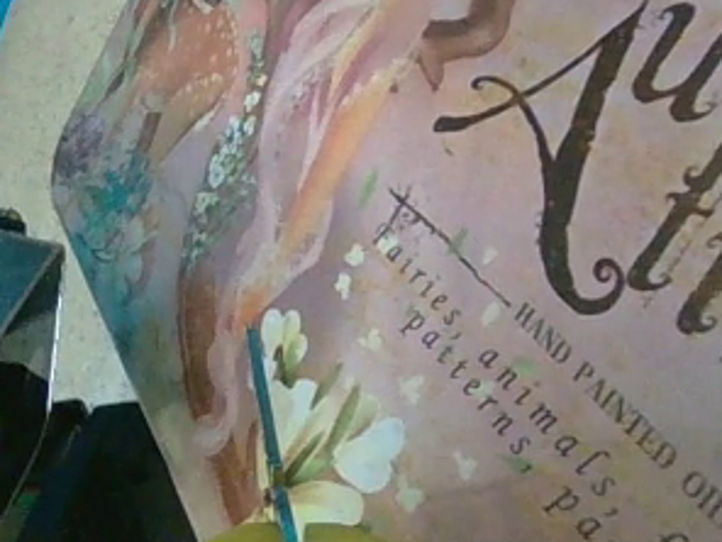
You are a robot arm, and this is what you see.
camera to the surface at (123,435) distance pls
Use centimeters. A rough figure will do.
19
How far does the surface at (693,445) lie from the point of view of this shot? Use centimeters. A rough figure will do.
8
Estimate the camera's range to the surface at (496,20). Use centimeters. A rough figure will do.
11
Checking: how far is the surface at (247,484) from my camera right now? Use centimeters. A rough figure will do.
13
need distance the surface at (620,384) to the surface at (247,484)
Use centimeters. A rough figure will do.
6
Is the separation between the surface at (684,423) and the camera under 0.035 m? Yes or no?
No.
